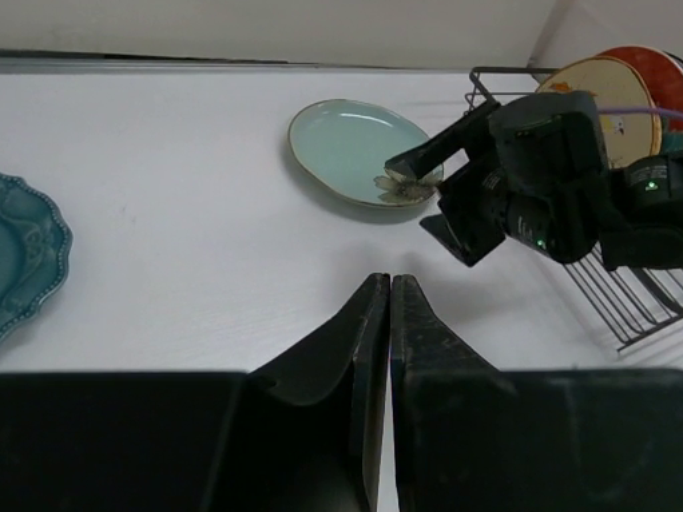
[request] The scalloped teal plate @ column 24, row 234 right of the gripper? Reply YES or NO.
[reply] NO.
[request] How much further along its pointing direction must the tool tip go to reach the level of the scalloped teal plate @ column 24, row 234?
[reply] 18.3 centimetres.
